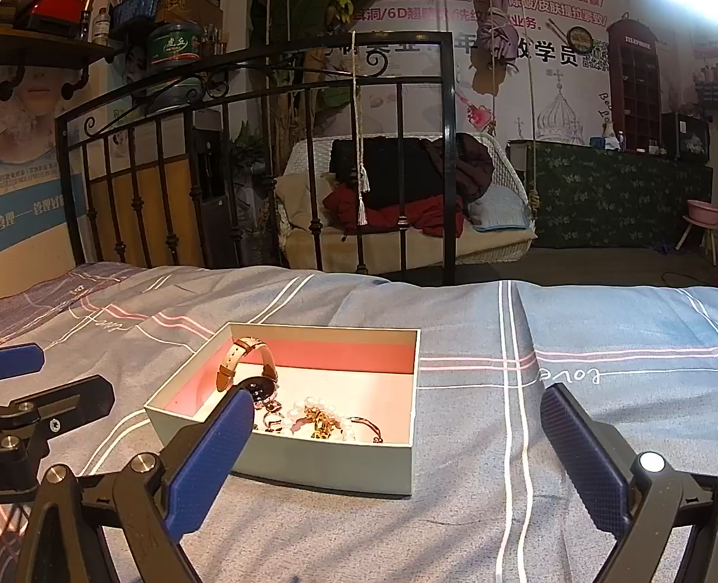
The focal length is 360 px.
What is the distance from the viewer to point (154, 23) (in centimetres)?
98.4

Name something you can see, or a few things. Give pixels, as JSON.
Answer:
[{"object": "watch", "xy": [249, 368]}]

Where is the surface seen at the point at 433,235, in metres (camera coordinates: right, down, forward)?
(0.291, -0.221, 1.380)

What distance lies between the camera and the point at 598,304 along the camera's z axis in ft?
1.320

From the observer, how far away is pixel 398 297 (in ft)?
1.604

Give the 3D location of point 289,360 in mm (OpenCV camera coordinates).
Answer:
(-72, 71, 360)

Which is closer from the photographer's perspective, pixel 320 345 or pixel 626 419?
pixel 626 419

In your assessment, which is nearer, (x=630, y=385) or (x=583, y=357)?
(x=630, y=385)

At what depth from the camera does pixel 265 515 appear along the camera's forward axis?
0.192 metres

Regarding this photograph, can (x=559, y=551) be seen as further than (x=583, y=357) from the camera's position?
No

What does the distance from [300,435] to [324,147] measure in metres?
1.655

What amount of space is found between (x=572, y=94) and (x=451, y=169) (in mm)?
2273

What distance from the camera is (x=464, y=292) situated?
0.481 metres

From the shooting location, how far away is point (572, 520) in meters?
0.156

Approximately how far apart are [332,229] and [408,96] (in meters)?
1.455

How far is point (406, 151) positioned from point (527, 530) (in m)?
1.666

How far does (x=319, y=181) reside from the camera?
173.0 cm

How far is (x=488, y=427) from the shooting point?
25.3 cm
